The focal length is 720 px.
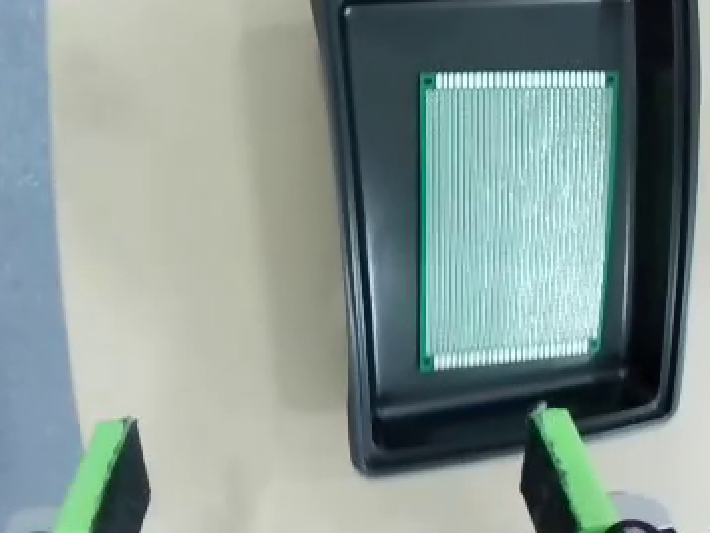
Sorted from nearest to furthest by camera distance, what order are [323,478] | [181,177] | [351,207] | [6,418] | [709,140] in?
[351,207], [181,177], [709,140], [323,478], [6,418]

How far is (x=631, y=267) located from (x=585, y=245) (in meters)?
0.023

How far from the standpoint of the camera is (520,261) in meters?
0.282

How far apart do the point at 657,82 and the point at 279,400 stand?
195 mm

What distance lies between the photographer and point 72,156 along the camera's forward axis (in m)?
0.247

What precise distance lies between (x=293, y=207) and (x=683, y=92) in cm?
15.2

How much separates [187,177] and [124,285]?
0.163 ft

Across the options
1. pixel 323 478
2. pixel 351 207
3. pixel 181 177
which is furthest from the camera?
pixel 323 478

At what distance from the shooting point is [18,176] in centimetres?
109.3

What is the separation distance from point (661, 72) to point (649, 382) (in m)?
0.129

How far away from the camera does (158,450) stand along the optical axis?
0.293 m

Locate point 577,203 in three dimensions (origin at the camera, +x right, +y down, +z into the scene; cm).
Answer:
(8.9, -2.4, 27.6)

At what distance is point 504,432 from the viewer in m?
0.281

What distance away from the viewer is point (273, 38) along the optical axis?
24.2cm

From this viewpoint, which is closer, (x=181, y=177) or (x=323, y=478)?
(x=181, y=177)

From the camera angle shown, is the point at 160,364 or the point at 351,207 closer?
the point at 351,207

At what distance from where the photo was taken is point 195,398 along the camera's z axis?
11.27 inches

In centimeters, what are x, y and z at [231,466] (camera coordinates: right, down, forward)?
(-5.3, 8.7, 29.9)

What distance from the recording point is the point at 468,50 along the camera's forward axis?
0.250 meters

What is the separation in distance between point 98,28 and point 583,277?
0.213 meters

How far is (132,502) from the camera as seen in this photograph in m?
0.131

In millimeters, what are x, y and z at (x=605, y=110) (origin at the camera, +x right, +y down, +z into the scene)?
(98, -60, 263)

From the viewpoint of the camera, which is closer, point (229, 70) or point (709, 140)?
point (229, 70)
